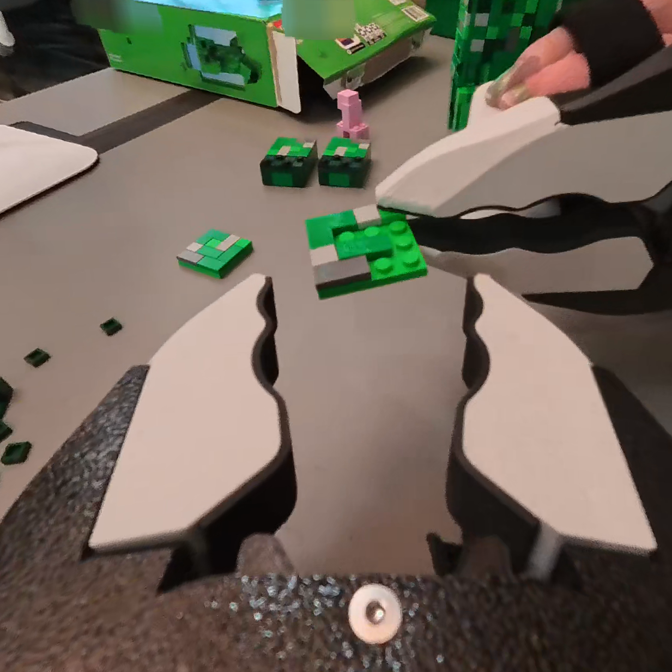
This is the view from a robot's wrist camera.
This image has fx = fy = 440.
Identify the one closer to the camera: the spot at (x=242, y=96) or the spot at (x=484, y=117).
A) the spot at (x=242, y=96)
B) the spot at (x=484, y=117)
B) the spot at (x=484, y=117)
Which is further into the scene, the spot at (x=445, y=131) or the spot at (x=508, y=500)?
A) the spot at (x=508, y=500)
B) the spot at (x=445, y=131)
B) the spot at (x=445, y=131)
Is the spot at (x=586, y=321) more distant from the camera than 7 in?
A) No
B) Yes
B) Yes
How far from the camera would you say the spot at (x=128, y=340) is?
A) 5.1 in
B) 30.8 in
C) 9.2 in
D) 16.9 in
C) 9.2 in
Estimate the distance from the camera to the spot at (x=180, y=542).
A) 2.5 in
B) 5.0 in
A) 2.5 in
